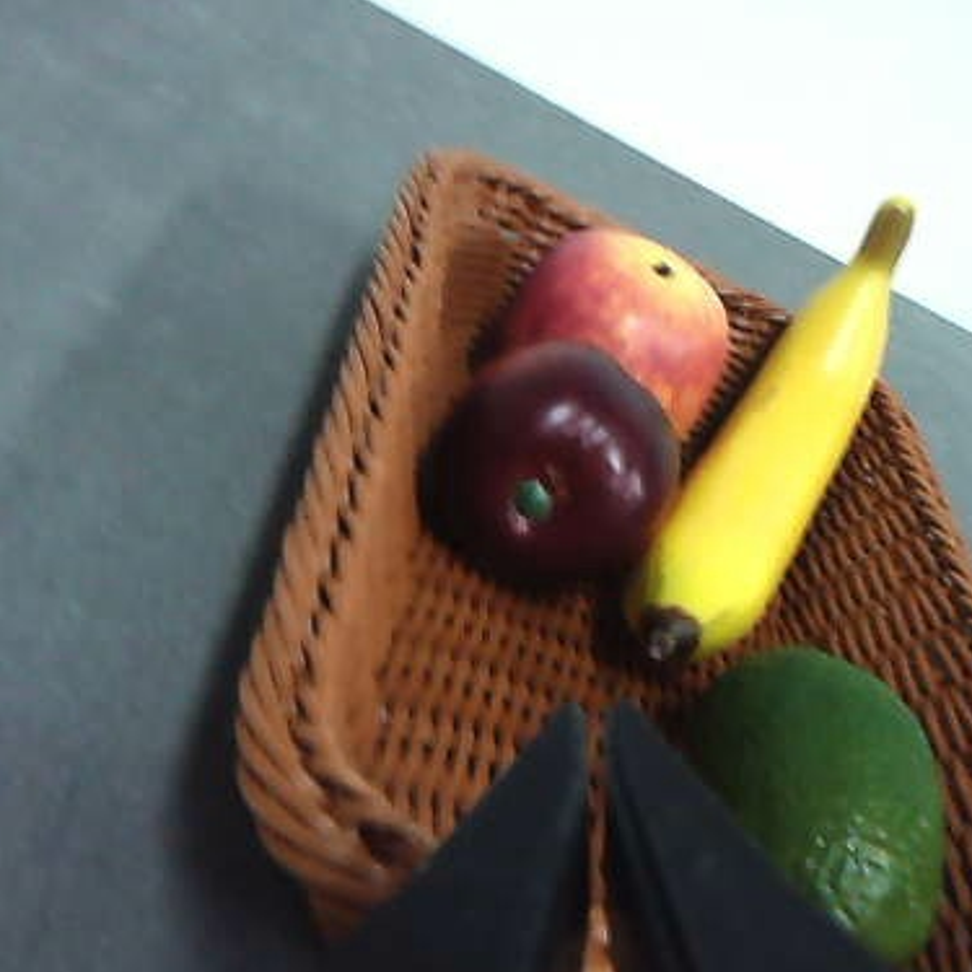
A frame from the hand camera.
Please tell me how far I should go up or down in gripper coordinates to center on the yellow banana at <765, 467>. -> 5.4 centimetres down
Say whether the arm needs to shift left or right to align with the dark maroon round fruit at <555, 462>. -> left
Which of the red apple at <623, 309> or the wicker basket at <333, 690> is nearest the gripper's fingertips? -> the wicker basket
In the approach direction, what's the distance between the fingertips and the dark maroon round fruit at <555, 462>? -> about 16.5 centimetres
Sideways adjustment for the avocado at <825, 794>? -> 4.6 centimetres to the right
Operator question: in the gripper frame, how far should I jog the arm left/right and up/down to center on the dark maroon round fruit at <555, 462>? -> 1.1 centimetres to the left, 3.2 centimetres down
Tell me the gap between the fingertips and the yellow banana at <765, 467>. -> about 23.0 centimetres
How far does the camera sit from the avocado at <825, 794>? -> about 24.2 centimetres
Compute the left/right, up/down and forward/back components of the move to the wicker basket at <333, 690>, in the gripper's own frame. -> 4.4 centimetres to the left, 3.2 centimetres down, 6.0 centimetres forward
